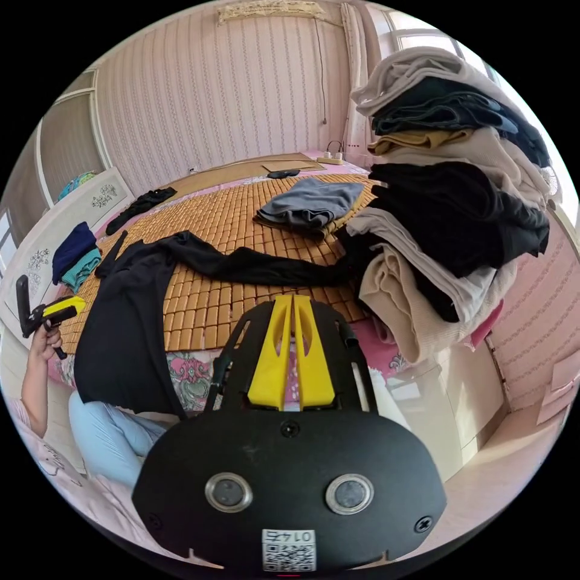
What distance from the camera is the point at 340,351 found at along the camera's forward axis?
0.07m

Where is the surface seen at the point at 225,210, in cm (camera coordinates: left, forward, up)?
(21.4, 50.9, 28.6)

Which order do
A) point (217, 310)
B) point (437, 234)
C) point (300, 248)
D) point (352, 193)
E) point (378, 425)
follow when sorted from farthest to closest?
point (352, 193) > point (300, 248) > point (217, 310) > point (437, 234) > point (378, 425)

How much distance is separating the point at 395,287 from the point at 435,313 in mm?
57

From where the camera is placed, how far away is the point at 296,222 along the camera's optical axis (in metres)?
0.34

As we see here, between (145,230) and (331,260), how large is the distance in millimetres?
756

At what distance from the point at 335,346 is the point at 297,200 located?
45.4cm

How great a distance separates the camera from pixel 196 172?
1.25 m

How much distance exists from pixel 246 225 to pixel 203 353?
1.127 feet

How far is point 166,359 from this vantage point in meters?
0.22

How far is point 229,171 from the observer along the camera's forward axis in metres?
0.94

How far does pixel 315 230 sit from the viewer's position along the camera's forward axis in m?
0.34

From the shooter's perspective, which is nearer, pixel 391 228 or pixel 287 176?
pixel 391 228

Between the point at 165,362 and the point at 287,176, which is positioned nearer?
the point at 165,362

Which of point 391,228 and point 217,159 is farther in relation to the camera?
point 217,159

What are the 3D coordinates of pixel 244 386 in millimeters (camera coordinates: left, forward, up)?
(18, 61, -36)

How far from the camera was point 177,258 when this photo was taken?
34.9 centimetres

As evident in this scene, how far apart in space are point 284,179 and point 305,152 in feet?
3.04

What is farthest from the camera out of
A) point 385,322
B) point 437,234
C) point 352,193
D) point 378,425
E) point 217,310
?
point 352,193

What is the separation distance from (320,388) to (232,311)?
0.23 m

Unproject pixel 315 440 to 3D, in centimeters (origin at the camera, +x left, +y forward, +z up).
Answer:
(-0.8, 4.0, -4.4)

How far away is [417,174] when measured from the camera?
13.0 centimetres

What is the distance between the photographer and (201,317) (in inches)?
10.14
